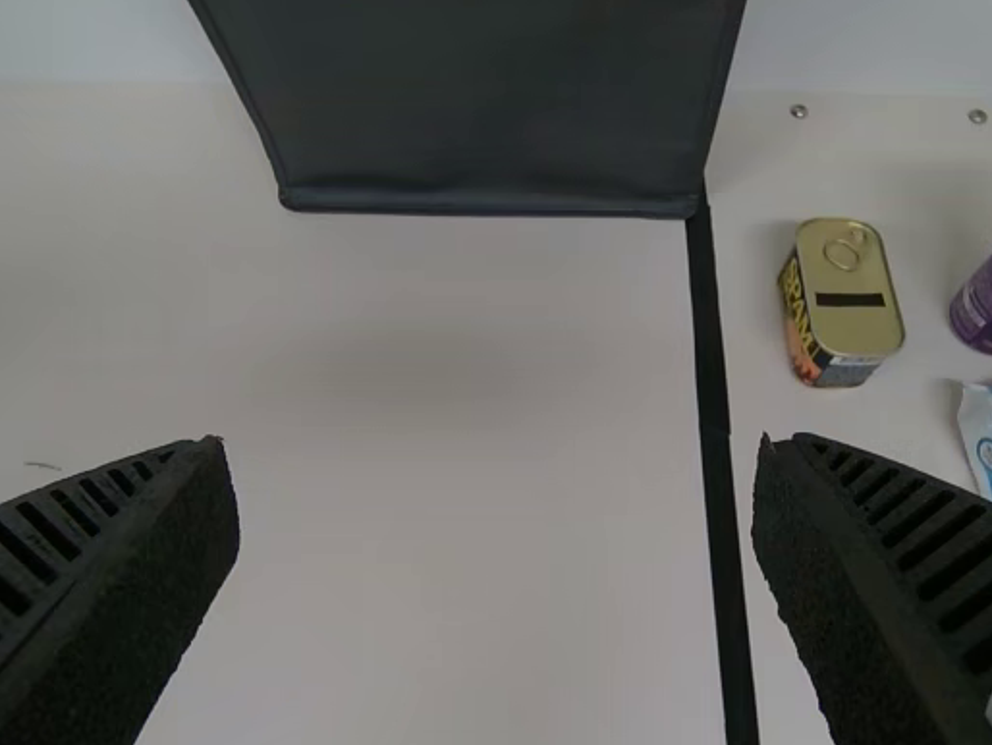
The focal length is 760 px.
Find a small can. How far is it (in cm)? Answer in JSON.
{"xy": [842, 311], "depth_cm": 45.6}
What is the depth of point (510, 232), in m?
0.53
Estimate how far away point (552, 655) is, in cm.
41.6
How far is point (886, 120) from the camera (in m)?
0.59
